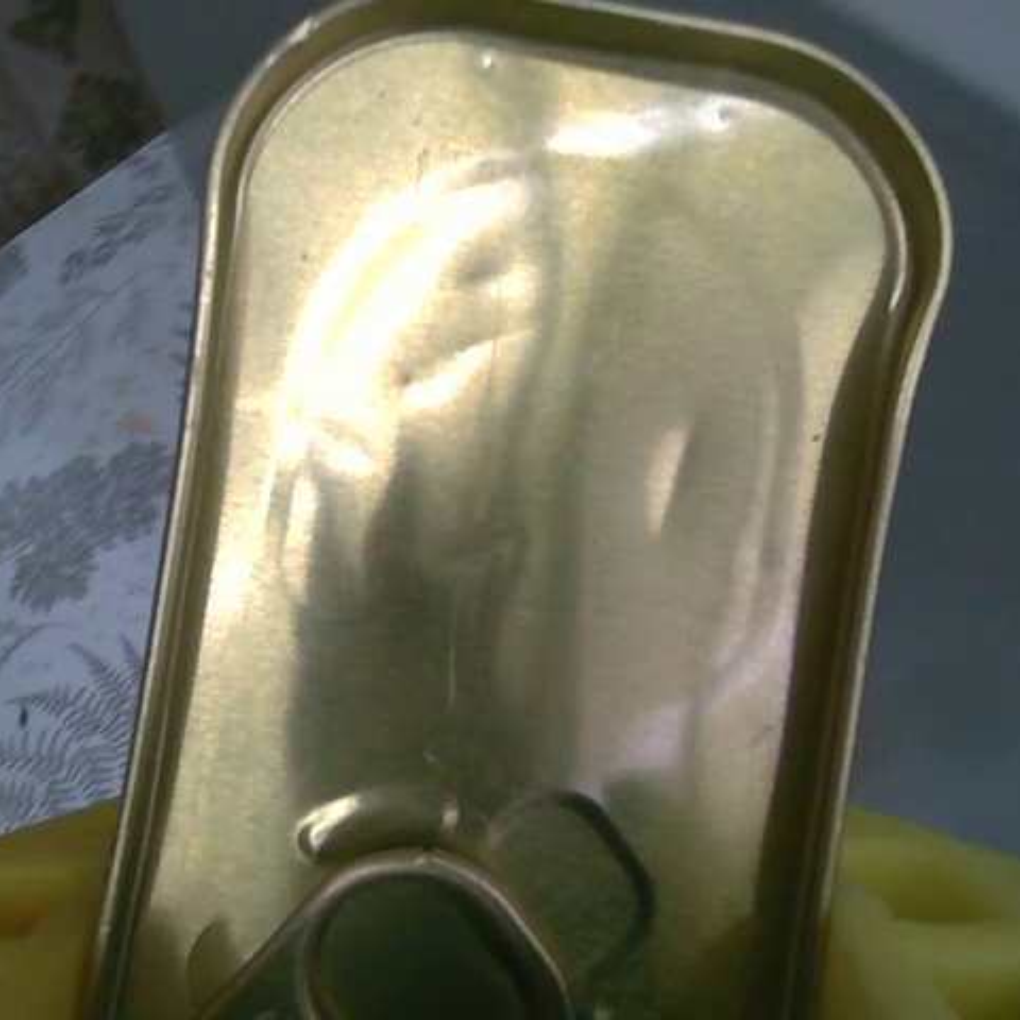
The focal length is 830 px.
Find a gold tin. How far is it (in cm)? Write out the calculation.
Location: (572, 281)
Edge pixels: (176, 484), (873, 585)
Size in pixels = sqrt((873 - 176)^2 + (585 - 484)^2) = 704 px
Real size ≈ 5.8 cm
Distance = focal length * real size / size in pixels = 830 * 5.8 / 704 = 6.8 cm
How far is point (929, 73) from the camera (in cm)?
12.3
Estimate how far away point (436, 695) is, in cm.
6.6
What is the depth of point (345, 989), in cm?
6.0
